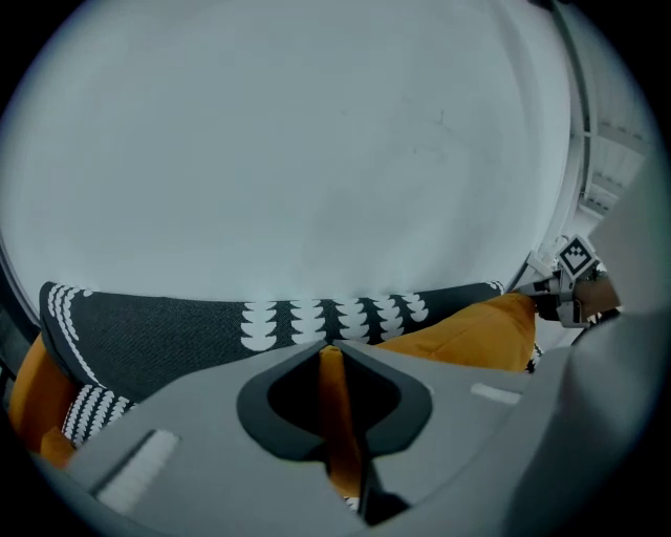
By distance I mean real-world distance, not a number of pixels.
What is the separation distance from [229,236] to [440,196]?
0.980 feet

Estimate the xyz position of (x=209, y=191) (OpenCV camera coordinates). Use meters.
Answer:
(-0.134, -0.082, 0.135)

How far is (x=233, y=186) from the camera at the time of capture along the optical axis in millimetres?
141

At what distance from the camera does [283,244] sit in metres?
0.190

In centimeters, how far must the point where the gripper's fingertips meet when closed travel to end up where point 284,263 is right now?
13.3

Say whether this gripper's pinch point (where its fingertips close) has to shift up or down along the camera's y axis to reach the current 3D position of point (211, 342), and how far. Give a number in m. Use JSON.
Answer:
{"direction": "down", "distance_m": 0.049}

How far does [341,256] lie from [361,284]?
0.221 feet

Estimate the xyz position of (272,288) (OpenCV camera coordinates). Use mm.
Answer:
(-89, 31, 219)

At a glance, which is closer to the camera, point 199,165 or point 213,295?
point 199,165

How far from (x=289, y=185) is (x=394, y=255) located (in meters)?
0.182

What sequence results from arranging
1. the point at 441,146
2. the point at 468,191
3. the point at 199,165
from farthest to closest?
the point at 468,191
the point at 441,146
the point at 199,165

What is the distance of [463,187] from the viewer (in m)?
0.202

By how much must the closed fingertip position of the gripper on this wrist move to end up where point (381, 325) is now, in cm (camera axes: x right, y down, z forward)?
(6.4, 3.5, 11.6)

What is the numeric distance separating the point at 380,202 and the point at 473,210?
0.209 meters

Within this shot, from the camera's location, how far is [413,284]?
29.4 centimetres

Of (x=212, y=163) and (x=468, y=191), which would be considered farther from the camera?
(x=468, y=191)

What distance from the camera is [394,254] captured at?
0.789 feet

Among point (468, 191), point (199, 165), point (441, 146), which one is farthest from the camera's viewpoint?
point (468, 191)

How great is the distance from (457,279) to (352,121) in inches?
15.58

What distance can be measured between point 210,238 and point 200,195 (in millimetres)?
52

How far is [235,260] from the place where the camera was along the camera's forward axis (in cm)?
18.4

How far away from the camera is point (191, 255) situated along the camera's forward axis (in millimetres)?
164

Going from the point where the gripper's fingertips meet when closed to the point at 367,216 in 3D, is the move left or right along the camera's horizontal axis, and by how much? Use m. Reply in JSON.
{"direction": "right", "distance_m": 0.036}

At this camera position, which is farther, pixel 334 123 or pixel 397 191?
pixel 397 191

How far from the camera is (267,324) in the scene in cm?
19.8

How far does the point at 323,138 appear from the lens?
0.138 meters

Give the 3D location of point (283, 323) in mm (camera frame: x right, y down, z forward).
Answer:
(-68, 77, 204)
